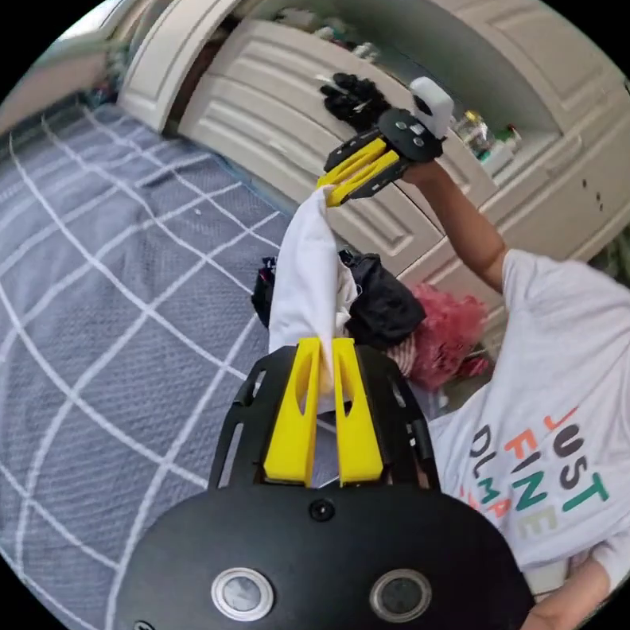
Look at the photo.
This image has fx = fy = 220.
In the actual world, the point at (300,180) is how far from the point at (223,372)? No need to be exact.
I get 63 cm.
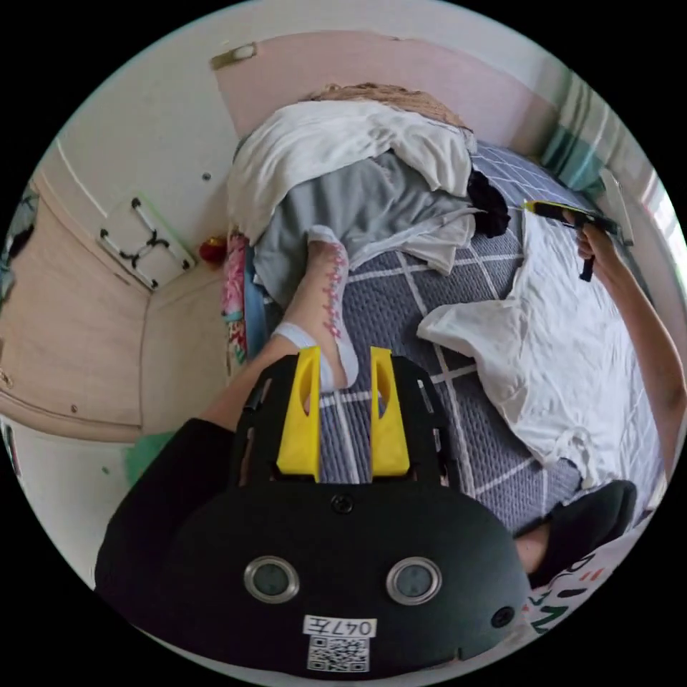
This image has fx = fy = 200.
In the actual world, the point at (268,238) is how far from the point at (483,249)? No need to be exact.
I get 46 cm.
